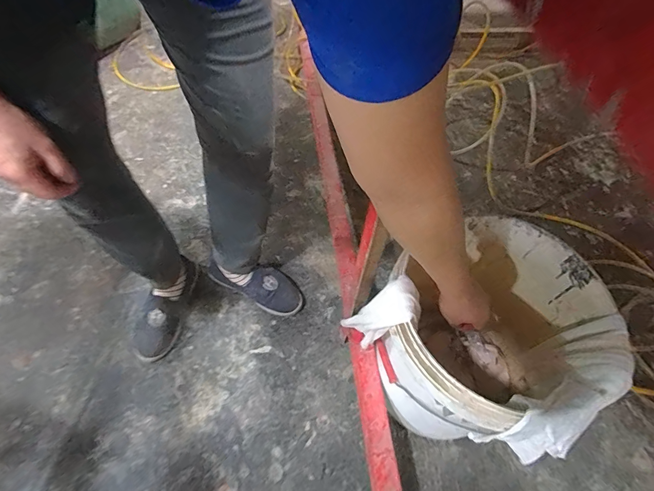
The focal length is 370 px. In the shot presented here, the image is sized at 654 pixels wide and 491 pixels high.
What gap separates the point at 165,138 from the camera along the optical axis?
1170 mm

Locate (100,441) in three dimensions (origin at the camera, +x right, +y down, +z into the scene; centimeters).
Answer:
(-43.0, 37.2, 70.0)

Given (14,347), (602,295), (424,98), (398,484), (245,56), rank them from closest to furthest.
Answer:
(424,98) < (245,56) < (602,295) < (398,484) < (14,347)

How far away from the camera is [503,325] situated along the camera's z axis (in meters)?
0.761

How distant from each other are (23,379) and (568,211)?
1441mm

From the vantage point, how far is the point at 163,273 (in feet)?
2.630

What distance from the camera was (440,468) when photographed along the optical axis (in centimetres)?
71.6

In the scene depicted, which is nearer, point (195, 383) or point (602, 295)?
point (602, 295)

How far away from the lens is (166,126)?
47.07 inches

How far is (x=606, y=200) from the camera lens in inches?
45.20

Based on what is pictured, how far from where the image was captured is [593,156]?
4.135ft

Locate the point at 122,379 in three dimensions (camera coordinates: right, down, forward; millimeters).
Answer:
(-421, 276, 761)

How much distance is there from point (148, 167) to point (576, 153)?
4.565 ft

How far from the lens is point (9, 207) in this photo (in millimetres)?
989

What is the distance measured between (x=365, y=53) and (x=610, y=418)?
0.944 metres

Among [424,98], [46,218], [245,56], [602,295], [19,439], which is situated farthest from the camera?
[46,218]

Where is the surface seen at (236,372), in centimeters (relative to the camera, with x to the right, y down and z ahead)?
(-19.3, 27.0, 78.7)

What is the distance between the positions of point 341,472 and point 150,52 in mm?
1528

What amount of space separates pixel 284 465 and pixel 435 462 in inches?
11.52

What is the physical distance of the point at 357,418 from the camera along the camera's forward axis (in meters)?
0.753

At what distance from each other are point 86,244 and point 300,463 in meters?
0.741

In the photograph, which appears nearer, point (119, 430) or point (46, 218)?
point (119, 430)

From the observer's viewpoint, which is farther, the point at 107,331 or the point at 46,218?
the point at 46,218
